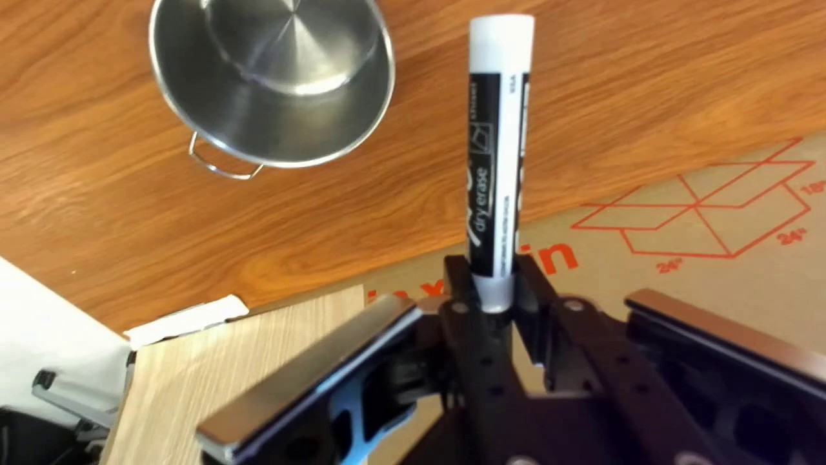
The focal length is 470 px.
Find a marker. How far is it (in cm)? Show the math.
Position in the image: (493, 167)
Opposite edges: (468, 161), (522, 165)
Apparent size = sqrt((522 - 468)^2 + (165 - 161)^2) = 54 px
Actual size: about 1.6 cm
Distance = focal length * actual size / apparent size = 470 * 1.6 / 54 = 13.9 cm
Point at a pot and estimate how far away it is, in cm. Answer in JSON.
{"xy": [290, 123], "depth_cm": 24.8}
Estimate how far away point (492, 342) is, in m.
0.10
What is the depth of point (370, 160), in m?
0.30
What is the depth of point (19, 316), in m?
1.53
